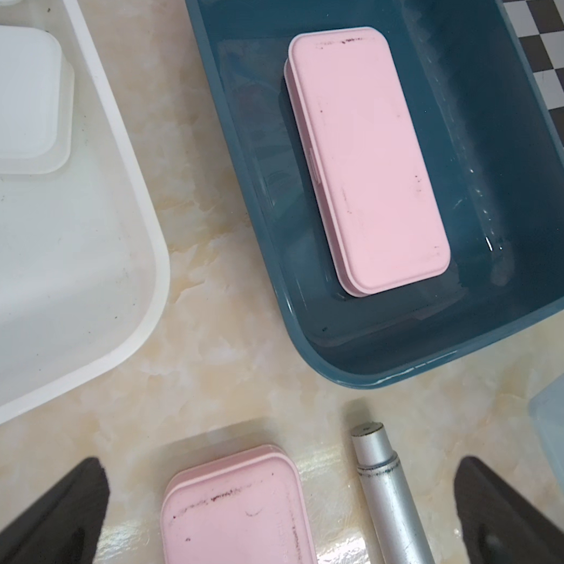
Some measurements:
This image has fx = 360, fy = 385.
Operator: To get the top pink case at (375, 199) more centred, should the arm rotate the camera a bit right?
Robot: yes
Operator: Were the dark blue bin at (520, 231) exchanged with an item placed at the very middle of the picture, in which direction, left or right, would the item be carried?
Robot: right
Operator: Would you be wrong to say the top pink case at (375, 199) is in neither the centre nor the right of the picture?
Robot: yes
